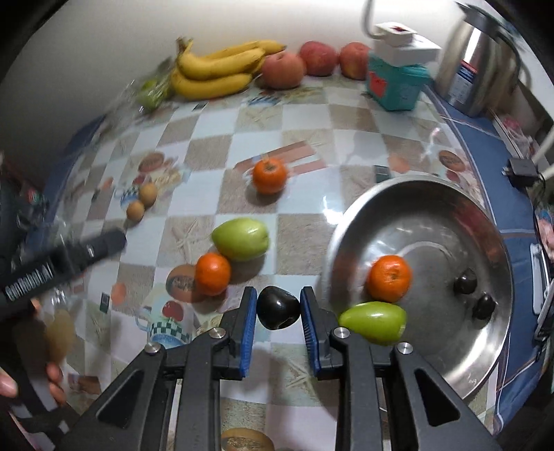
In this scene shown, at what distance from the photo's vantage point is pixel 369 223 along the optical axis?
0.620 feet

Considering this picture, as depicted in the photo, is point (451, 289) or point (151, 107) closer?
point (451, 289)

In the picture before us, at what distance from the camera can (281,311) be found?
115 millimetres

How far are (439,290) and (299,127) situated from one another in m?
0.258

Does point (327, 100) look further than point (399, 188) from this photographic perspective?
Yes

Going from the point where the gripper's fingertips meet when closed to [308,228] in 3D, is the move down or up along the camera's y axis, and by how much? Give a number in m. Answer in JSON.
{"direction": "up", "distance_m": 0.047}

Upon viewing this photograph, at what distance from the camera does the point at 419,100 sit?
267mm

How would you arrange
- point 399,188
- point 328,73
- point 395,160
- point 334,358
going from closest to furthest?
point 334,358, point 399,188, point 395,160, point 328,73

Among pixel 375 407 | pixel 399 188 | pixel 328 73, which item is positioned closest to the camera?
pixel 375 407

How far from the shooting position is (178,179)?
25.0 centimetres

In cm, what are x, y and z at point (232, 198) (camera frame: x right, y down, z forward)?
(-4.7, -4.4, 22.8)

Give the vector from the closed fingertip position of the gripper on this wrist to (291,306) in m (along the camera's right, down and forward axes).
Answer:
(0.008, 0.002, -0.012)

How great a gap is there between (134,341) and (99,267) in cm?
12.3

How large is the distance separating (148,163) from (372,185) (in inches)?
12.40

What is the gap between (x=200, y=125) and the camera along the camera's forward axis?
0.281 m

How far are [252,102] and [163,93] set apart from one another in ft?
0.690

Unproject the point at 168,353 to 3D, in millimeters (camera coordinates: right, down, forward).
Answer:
(-43, 46, 68)

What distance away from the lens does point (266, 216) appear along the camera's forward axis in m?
0.216

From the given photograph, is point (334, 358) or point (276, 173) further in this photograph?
point (276, 173)

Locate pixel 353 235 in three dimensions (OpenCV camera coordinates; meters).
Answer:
(0.068, -0.003, 0.178)

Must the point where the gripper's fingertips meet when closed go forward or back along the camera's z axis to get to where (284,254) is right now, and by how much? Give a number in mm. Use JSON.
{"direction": "forward", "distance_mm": 71}

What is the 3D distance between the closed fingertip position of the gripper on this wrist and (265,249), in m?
0.057

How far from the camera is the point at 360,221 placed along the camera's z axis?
0.178 meters

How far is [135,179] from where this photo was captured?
0.871 ft

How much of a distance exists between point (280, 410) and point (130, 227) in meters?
0.277

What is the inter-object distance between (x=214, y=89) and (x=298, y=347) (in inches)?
15.47

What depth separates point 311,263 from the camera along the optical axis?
194 mm
